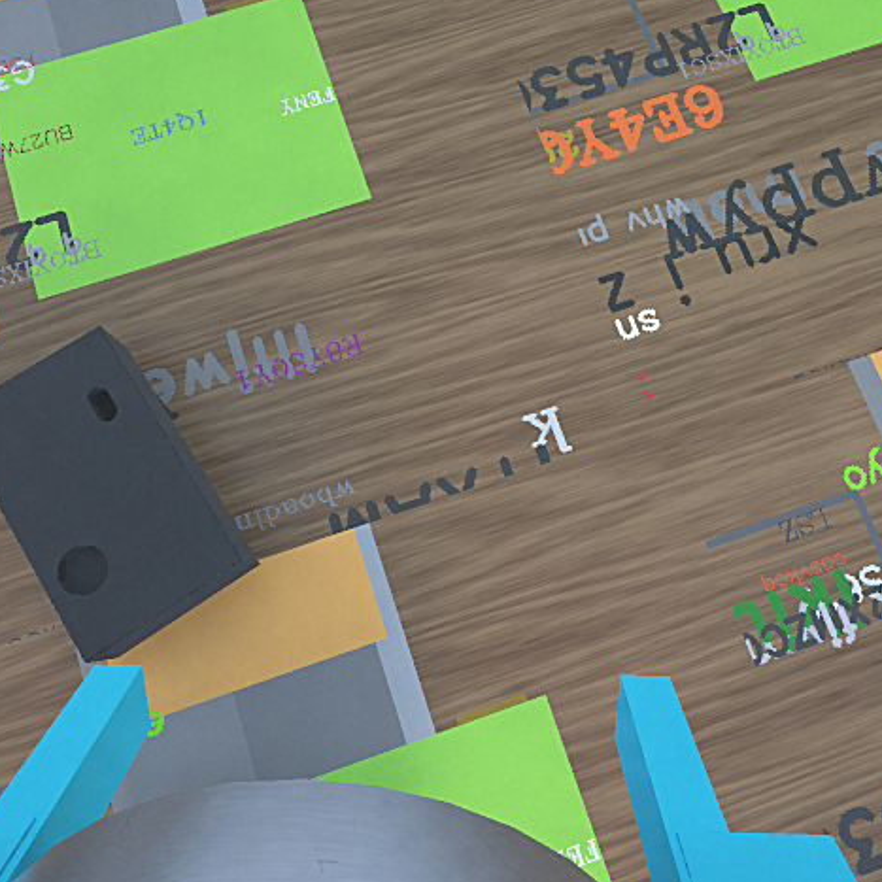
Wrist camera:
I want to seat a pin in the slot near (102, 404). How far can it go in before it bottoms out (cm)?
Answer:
0.8 cm
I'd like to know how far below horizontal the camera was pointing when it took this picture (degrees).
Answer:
78 degrees
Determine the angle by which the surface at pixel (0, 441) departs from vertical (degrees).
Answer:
90 degrees
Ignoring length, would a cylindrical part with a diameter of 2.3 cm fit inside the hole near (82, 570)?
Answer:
no
